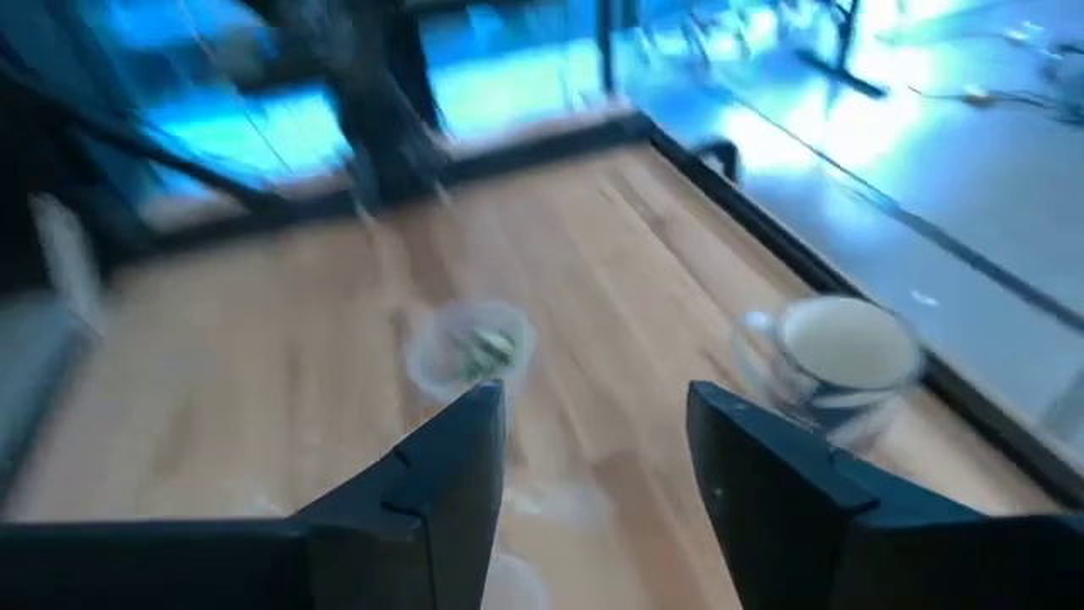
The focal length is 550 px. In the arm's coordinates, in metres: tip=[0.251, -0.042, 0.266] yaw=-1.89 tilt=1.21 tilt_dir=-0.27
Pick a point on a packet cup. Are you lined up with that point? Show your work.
Packet cup: at (470, 348)
Where the gripper would land, going straight down: below the picture
Offset right in the picture ≈ -0.108 m
Offset up in the picture ≈ 0.264 m
Picture right, in the arm's axes = (cos(yaw), sin(yaw)) = (cos(-1.89), sin(-1.89)) = (-0.314, -0.949)
Picture up, in the arm's axes = (-sin(yaw), cos(yaw)) = (0.949, -0.314)
Move = offset right × picture right + offset up × picture up = -0.108 × (-0.314, -0.949) + 0.264 × (0.949, -0.314) = (0.284, 0.020) m
Goal = tip + move = (0.251, -0.042) + (0.284, 0.020) = (0.535, -0.022) m
Length of the move = √(0.284² + 0.020²) = 0.285 m
Lined up (within 0.02 m)? 0.285 ≥ 0.02, so no
